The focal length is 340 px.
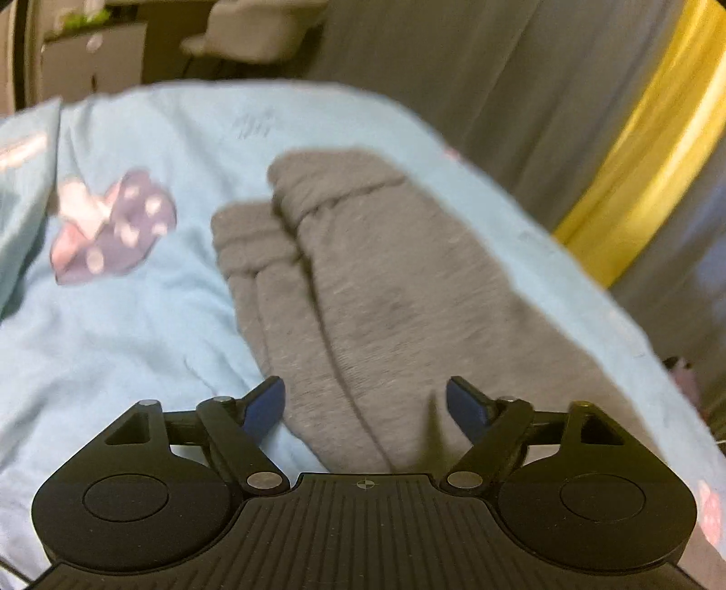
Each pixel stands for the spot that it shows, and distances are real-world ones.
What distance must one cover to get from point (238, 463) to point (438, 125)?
47.90 inches

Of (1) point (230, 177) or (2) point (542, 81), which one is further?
(2) point (542, 81)

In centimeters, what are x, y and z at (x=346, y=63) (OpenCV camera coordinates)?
(-8.0, -95.5, 113.0)

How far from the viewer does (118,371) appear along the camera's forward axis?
5.45 inches

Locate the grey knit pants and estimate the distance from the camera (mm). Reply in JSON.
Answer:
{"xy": [386, 282], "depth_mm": 192}

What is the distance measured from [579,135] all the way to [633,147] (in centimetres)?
19.4

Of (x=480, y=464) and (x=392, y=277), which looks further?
(x=392, y=277)

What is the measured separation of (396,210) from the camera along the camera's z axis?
22.0 cm

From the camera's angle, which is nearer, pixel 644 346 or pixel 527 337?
pixel 527 337

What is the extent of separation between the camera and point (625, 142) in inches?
29.31

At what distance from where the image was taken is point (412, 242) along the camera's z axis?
0.707ft

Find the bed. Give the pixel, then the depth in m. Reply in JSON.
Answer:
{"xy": [253, 113], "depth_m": 0.345}

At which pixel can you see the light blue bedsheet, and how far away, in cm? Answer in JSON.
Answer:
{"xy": [135, 317], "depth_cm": 16.5}

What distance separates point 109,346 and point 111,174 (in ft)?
0.56

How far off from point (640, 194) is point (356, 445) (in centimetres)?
113.2

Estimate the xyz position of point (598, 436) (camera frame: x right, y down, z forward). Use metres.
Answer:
(0.065, 0.038, 0.073)

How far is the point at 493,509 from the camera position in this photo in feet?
0.17

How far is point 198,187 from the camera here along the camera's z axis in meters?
0.24

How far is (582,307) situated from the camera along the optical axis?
365 millimetres

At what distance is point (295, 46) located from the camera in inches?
40.79
